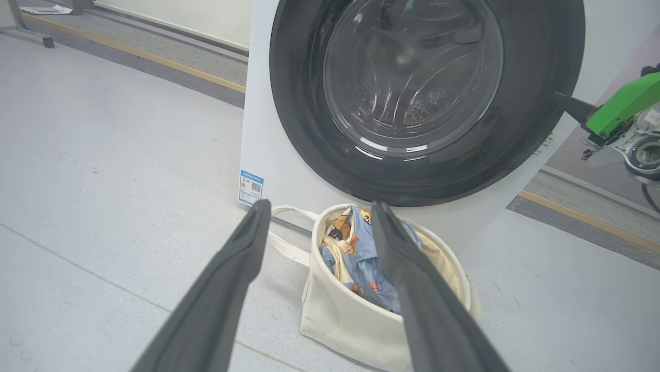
Input: How much farther off is the point at (342,216) than the point at (502,45)?
Output: 0.183 meters
Input: Determine whether the washing machine door seen at (535,78) is located at a distance greater than 0.2 meters from the camera.
Output: Yes
Input: Distance from camera to the point at (160,57) minus distance to the point at (495,63): what is it?
Output: 1.055 meters
Input: Could you estimate how far the point at (148,63) is from the camera?
Output: 1.449 meters
Input: Of the point at (455,38) and the point at (345,152), which has the smaller depth?
Output: The point at (455,38)
Input: The washing machine door seen at (535,78) is how far from the point at (148,63)?
Output: 1.828 meters
